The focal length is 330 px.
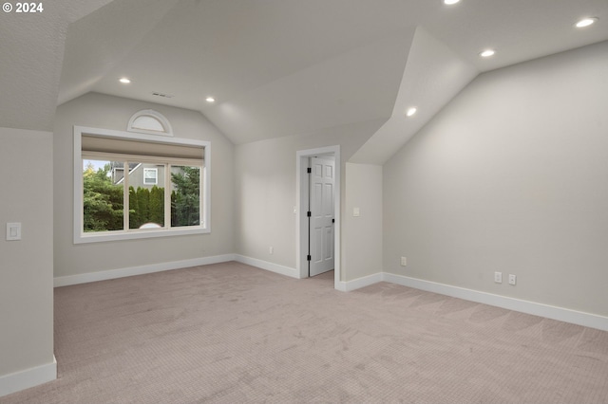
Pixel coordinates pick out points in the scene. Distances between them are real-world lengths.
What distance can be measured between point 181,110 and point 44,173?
395 centimetres

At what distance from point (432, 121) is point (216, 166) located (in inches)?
158

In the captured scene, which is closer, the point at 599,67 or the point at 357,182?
the point at 599,67

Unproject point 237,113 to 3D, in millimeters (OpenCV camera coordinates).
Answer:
(-1124, -1491, 5555)

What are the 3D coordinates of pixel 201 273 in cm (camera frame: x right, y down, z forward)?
(-174, 122, 562)

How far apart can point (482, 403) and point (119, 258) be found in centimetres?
526

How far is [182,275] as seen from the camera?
5500 mm

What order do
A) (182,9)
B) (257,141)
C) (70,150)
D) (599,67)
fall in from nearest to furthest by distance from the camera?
(182,9)
(599,67)
(70,150)
(257,141)

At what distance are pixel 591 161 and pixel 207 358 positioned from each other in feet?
13.6

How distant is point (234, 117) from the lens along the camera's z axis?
18.8 feet

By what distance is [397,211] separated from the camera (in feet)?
16.4

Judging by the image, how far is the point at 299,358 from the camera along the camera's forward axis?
9.02 ft

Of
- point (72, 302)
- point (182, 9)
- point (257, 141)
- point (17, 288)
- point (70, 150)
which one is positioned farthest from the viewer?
point (257, 141)

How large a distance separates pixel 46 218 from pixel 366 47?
10.3 feet

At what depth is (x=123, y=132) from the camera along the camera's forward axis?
5.35m

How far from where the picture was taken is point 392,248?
5094 millimetres

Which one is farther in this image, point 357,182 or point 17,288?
point 357,182

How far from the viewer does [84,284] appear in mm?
4957

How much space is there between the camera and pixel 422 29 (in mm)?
3016

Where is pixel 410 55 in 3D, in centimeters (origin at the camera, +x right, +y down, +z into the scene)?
(106, -145, 327)

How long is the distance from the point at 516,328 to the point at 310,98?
3.52m

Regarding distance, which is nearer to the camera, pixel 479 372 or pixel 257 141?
pixel 479 372

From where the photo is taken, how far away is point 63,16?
1635mm
